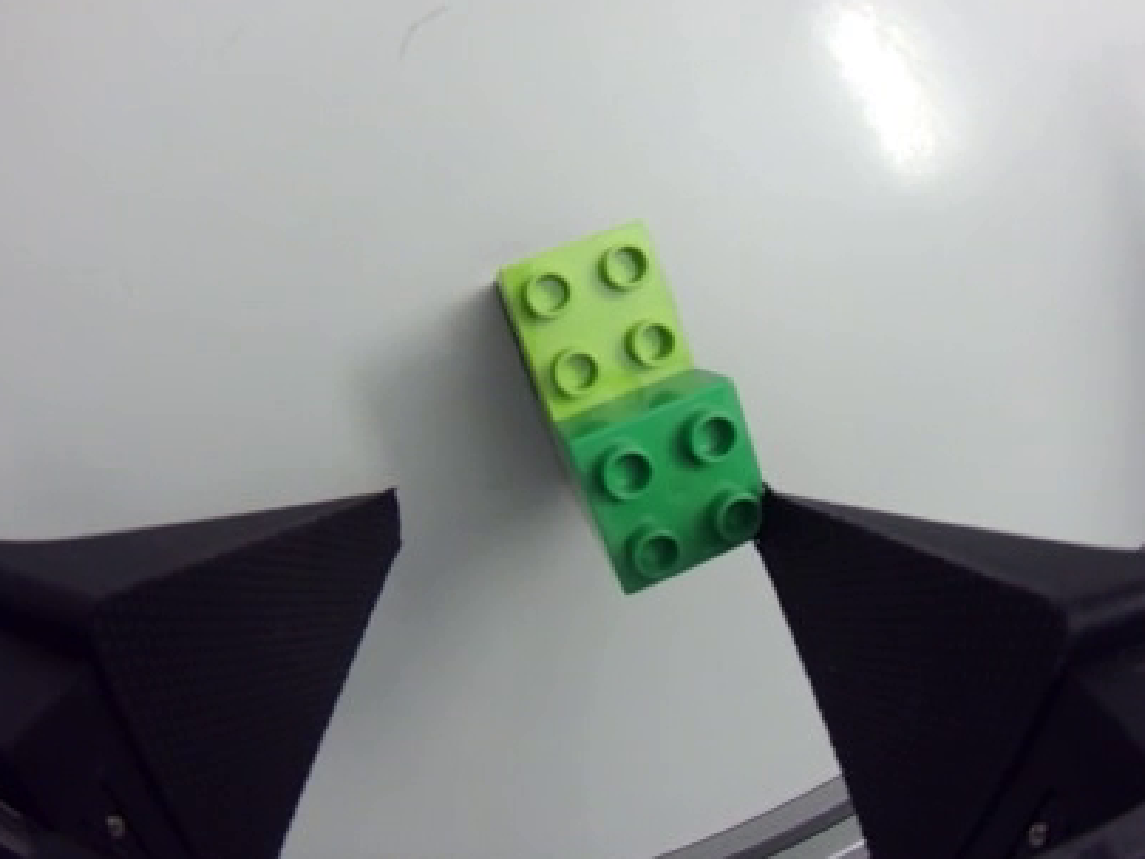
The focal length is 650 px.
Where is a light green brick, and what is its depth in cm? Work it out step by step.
Location: (602, 318)
Endpoints: (521, 347), (670, 293)
Size in the image = sqrt((670 - 521)^2 + (347 - 293)^2) = 158 px
Physical size: about 3.1 cm
Depth = focal length * physical size / size in the image = 650 * 3.1 / 158 = 12.8 cm
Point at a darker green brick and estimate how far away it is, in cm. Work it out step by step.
Location: (670, 472)
Endpoints: (590, 509), (749, 441)
Size in the image = sqrt((749 - 590)^2 + (509 - 441)^2) = 173 px
Physical size: about 3.0 cm
Depth = focal length * physical size / size in the image = 650 * 3.0 / 173 = 11.3 cm
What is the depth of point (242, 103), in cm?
17.4
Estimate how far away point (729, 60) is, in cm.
18.2
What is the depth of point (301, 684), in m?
0.08
